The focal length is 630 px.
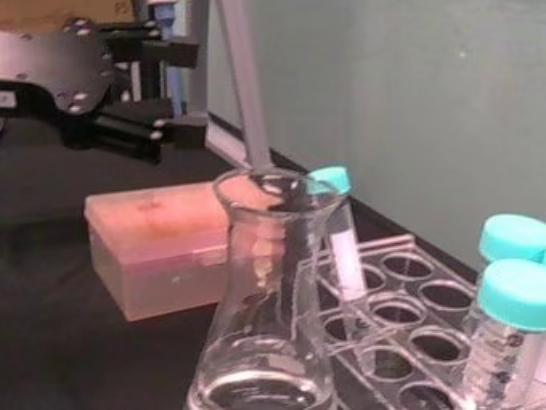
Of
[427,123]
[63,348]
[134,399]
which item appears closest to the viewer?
[134,399]

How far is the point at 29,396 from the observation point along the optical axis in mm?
338

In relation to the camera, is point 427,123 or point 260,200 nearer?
point 260,200

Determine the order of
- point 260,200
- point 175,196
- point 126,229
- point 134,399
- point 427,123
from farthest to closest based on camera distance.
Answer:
point 427,123 > point 175,196 > point 126,229 > point 134,399 > point 260,200

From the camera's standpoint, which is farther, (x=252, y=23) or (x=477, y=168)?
(x=252, y=23)

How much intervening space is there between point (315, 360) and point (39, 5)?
1.74 meters

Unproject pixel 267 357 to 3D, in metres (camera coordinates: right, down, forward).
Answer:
(-0.002, 0.058, 0.237)

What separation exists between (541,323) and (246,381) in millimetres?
114

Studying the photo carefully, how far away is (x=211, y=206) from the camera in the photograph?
445 mm

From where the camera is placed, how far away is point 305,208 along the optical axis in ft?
0.77

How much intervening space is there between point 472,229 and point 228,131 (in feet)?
1.43

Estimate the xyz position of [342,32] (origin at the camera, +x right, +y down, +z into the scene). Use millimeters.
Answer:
(128, -306, 1167)

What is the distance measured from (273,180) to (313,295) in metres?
0.04

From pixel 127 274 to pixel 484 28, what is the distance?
699 mm

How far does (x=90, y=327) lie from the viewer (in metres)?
0.40

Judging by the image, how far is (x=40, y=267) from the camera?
0.46m

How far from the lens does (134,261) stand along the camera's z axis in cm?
38.9

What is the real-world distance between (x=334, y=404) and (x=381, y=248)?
13.0 cm

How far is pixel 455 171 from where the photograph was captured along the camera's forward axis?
3.236 ft

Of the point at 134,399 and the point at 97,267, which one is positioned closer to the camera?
the point at 134,399

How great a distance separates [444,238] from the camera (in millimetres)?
1032

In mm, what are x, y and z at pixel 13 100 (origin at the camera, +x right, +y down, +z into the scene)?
(-133, -53, 352)

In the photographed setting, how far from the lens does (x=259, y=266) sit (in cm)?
22.0
